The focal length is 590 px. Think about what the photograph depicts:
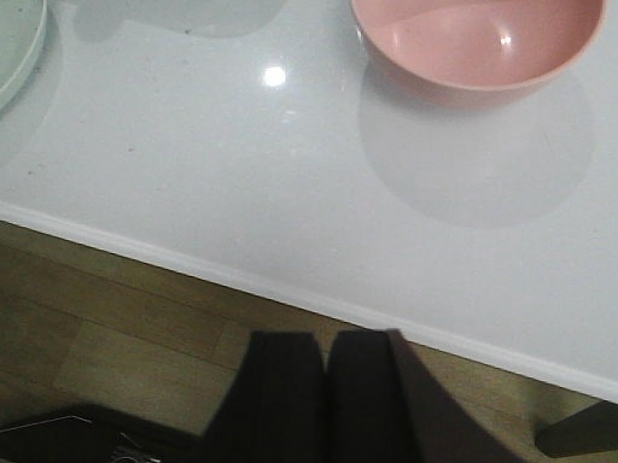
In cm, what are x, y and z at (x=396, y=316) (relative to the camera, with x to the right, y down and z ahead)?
(4.6, 4.5, 31.3)

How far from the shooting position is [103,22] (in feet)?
1.241

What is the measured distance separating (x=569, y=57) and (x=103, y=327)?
39.39 inches

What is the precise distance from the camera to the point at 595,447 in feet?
2.675

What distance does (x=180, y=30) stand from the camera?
377mm

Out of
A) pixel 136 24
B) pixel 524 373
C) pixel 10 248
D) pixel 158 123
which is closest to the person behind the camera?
pixel 524 373

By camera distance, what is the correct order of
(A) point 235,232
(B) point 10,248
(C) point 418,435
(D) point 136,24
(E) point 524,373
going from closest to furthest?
(C) point 418,435, (E) point 524,373, (A) point 235,232, (D) point 136,24, (B) point 10,248

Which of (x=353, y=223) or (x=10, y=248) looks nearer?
(x=353, y=223)

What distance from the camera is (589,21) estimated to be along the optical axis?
1.002ft

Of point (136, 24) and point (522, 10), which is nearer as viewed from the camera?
point (522, 10)

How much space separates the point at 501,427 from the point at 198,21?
90.0 cm

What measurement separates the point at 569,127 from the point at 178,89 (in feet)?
0.769

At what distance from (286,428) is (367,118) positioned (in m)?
0.291

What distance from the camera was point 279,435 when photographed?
80mm

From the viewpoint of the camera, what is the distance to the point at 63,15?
380 mm

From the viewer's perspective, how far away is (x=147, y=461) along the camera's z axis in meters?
0.941

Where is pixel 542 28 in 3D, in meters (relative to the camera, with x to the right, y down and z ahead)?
(0.132, -0.115, 0.335)

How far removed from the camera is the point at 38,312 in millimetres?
1129

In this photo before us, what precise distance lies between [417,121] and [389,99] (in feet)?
0.072

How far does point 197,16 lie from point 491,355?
0.271 meters

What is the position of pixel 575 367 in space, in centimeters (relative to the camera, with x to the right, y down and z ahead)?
(13.4, 6.8, 30.2)

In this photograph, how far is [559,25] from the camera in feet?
1.063
